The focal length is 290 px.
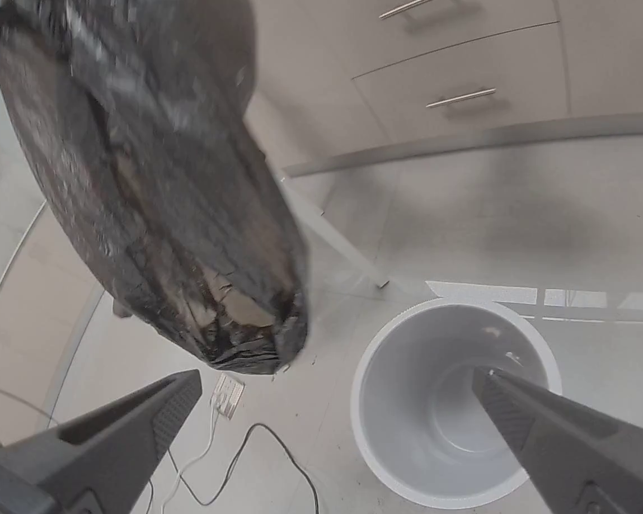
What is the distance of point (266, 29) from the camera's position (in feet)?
1.755

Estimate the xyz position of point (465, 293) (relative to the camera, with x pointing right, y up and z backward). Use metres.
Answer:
(0.296, -0.080, -0.559)

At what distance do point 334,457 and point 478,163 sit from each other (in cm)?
78.0

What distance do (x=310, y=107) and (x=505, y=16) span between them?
515 mm

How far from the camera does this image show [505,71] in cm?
43.3

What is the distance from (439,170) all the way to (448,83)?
0.273 metres

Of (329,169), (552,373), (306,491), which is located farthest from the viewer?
(329,169)

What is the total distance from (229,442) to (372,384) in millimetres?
590

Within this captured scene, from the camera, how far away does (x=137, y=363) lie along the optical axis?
1162 mm

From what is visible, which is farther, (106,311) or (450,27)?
(106,311)

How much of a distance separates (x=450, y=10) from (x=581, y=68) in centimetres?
27.5

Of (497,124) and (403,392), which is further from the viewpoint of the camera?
(497,124)

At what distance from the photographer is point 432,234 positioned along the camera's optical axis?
2.203 ft

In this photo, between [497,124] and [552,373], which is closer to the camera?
[552,373]

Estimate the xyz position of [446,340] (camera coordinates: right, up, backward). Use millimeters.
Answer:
(181, -125, -397)

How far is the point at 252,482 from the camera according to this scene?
60.7 centimetres

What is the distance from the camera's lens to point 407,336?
367mm

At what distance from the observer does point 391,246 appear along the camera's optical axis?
28.56 inches

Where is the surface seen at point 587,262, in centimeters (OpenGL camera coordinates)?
(49.9, -2.2, -42.4)

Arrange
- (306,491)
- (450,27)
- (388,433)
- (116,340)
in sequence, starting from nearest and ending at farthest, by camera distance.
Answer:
(388,433), (450,27), (306,491), (116,340)

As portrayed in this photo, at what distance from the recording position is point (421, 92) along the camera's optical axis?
0.561m

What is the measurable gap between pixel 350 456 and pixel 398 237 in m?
0.513

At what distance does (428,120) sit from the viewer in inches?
24.63
